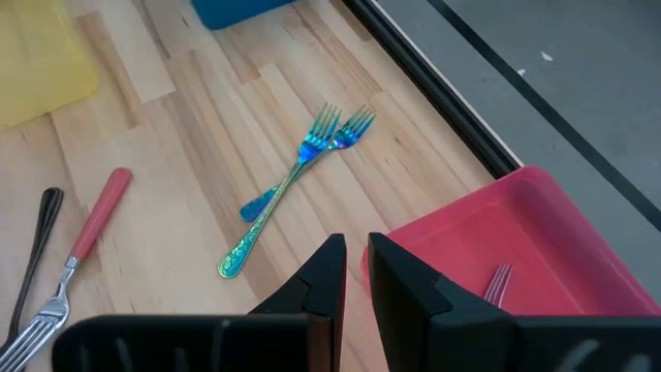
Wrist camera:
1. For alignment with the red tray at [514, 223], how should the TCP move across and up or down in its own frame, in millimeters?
right 179; down 97
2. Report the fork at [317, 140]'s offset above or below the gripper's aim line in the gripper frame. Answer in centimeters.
down 2.4
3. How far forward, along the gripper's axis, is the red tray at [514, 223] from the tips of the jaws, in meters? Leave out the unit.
0.209
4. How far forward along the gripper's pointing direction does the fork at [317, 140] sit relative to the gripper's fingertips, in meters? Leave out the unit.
0.267
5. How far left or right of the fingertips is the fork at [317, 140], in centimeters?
left 2.2
